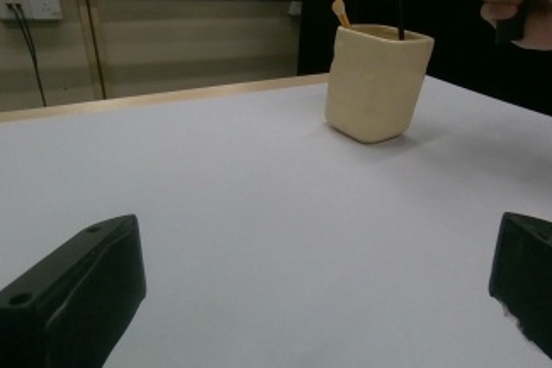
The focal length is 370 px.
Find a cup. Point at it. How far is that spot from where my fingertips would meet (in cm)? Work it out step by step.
Where the fingertips would meet: at (312, 228), depth ≈ 11.4 cm
Cup: at (379, 66), depth ≈ 36.0 cm
Ahead = object depth - fingertip depth = 36.0 - 11.4 = 24.6 cm
Right of the fingertips ≈ 8.7 cm
Down from the fingertips ≈ -14.2 cm
Straight-line distance = √(ahead² + right² + down²) = √(24.6² + 8.7² + (-14.2)²) = 29.7 cm
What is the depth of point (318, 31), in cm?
140.0
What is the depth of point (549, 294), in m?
0.08
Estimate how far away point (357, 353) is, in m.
0.19
